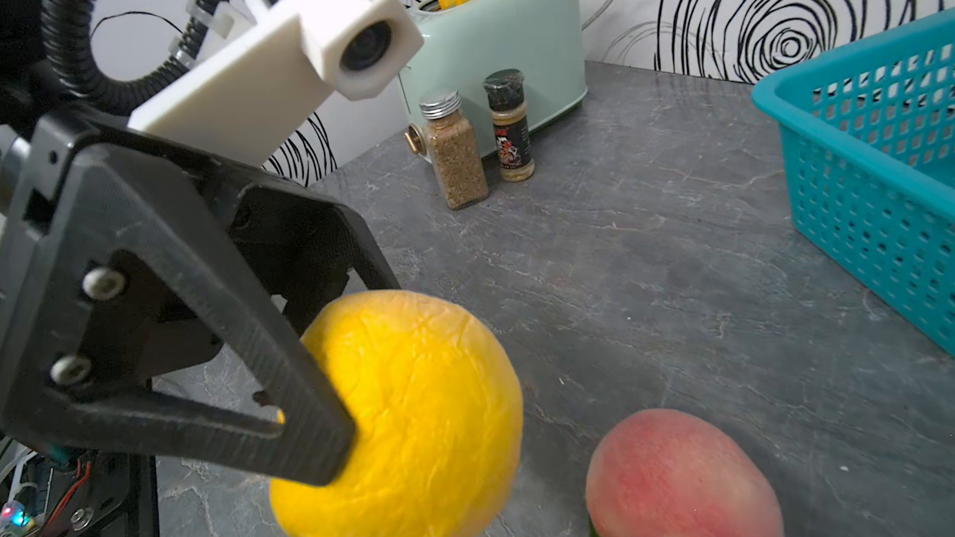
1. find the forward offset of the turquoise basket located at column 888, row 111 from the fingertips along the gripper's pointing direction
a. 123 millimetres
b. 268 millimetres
b
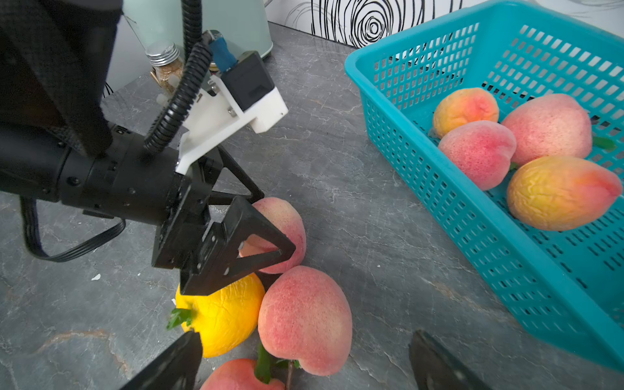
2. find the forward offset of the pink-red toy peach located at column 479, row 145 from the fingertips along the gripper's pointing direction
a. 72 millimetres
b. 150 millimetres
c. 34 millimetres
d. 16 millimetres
b
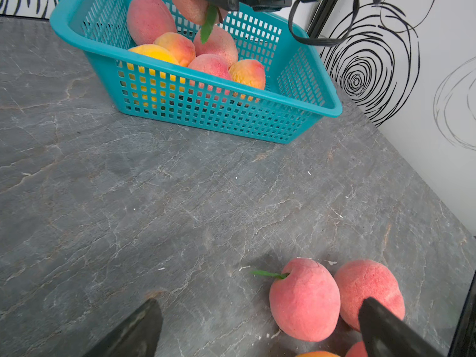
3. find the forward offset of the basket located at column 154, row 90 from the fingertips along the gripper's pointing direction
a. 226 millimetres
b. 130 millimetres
a
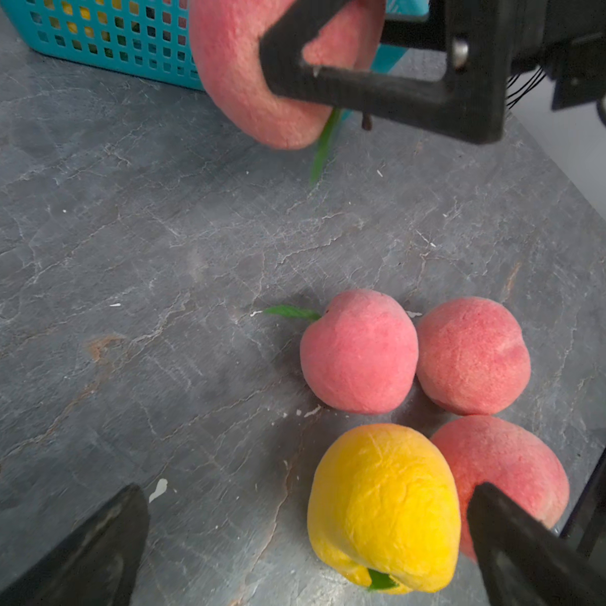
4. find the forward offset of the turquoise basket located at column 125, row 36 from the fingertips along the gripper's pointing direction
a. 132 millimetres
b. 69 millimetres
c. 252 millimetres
c
